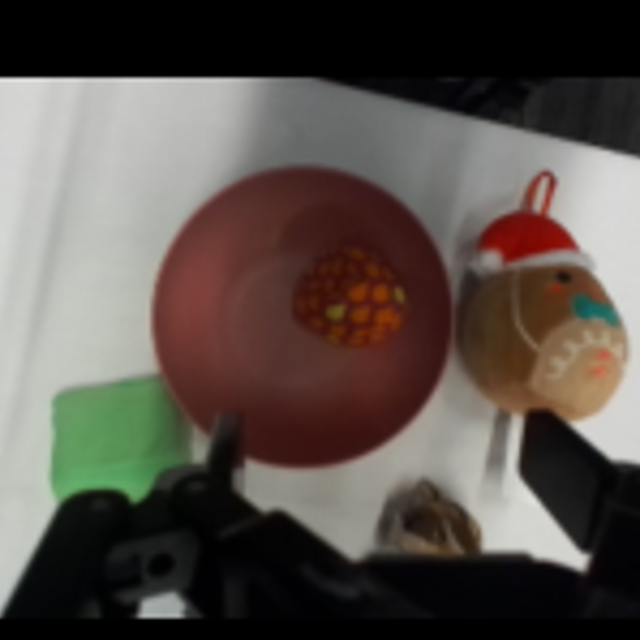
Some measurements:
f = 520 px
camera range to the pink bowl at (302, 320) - 0.332 m
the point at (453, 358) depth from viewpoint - 0.374 m
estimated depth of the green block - 0.304 m
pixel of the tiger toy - Tiger toy not visible
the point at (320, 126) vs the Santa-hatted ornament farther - The point at (320, 126)
